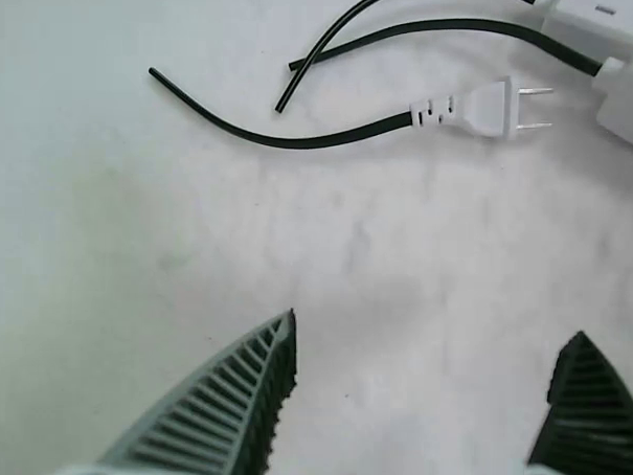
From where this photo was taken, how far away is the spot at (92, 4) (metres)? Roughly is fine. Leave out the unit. 0.21
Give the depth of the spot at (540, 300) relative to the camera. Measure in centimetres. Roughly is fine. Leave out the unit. 16
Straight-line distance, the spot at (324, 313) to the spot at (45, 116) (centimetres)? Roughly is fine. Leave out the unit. 15
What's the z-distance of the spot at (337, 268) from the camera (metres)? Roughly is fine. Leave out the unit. 0.17
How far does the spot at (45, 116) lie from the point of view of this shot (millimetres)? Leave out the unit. 202
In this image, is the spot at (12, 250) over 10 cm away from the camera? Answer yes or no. yes
